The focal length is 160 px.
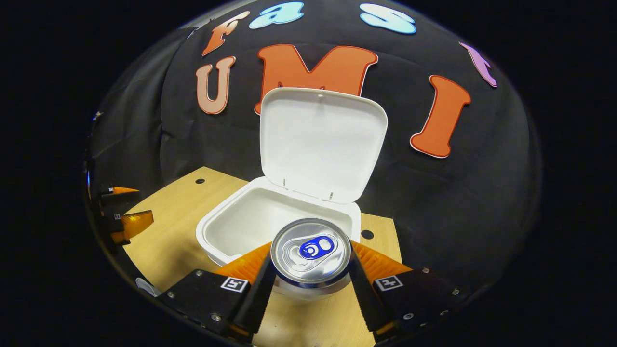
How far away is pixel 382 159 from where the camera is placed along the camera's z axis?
1.453ft

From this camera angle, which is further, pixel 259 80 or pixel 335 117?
pixel 259 80

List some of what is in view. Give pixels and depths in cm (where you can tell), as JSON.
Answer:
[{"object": "pop can", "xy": [311, 250], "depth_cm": 11.2}, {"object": "open garbage bin", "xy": [250, 226]}]

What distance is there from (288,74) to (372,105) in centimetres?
31.4

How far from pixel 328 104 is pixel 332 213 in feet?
0.675

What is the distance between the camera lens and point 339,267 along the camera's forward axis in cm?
10.2

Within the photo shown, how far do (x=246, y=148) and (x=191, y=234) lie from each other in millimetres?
462

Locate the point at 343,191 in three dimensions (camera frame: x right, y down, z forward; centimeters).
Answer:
(5.8, 2.6, 25.6)

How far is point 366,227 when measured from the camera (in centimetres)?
57.0

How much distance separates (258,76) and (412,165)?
588 mm

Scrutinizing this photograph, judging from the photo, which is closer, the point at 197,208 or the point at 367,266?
the point at 367,266

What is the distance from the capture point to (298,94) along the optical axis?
0.629 ft

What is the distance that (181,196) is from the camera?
565 mm

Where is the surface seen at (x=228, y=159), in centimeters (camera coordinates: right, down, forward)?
(-39.7, -10.1, 67.5)

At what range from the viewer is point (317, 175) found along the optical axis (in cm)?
25.8

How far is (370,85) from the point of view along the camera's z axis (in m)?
0.308

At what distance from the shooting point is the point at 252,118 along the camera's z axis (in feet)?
1.581

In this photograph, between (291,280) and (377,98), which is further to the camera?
(377,98)
